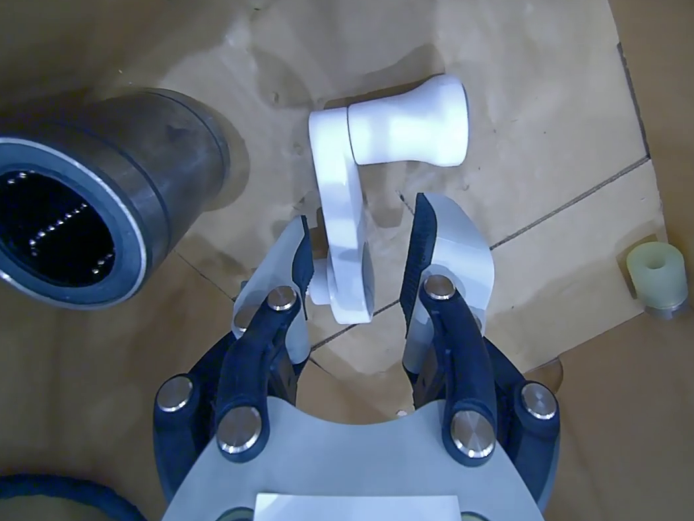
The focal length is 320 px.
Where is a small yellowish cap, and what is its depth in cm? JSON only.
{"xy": [656, 271], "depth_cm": 16.0}
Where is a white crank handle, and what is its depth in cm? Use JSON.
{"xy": [402, 129], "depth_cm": 11.1}
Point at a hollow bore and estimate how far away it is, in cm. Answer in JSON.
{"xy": [92, 191], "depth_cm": 7.6}
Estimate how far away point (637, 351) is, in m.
0.187
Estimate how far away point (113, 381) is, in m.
0.117
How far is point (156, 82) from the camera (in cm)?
12.1
